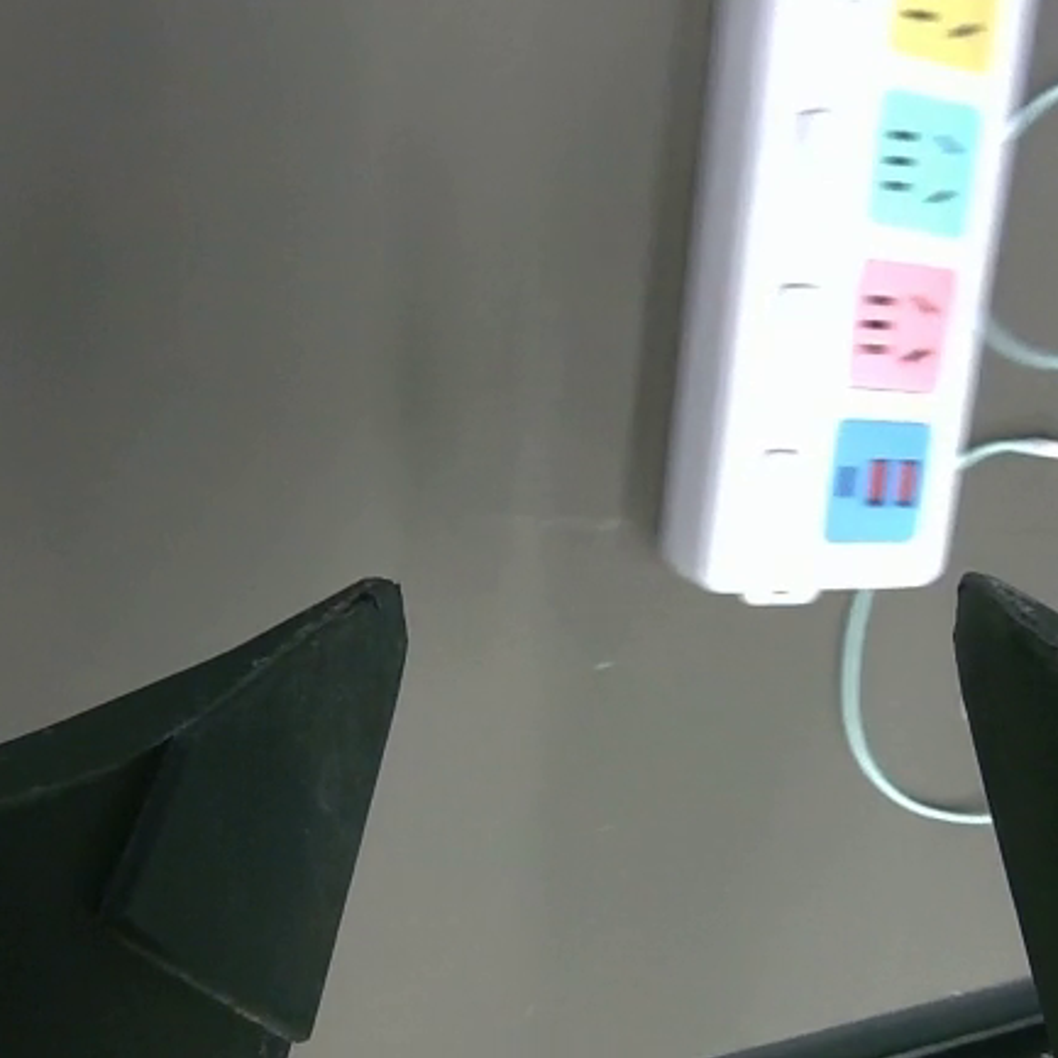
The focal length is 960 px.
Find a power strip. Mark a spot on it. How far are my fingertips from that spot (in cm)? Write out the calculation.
Where the fingertips would meet: pixel (675, 601), depth: about 14.9 cm
Power strip: pixel (871, 47), depth: about 23.3 cm
Forward = object depth - fingertip depth = 23.3 - 14.9 = 8.4 cm
Right of the fingertips: about 4.9 cm
Down from the fingertips: about -12.5 cm
Total distance = sqrt(forward^2 + right^2 + down^2) = sqrt(8.4^2 + 4.9^2 + (-12.5)^2) = 15.8 cm
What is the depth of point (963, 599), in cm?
14.6
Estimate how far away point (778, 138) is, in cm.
22.8
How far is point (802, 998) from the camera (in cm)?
32.8
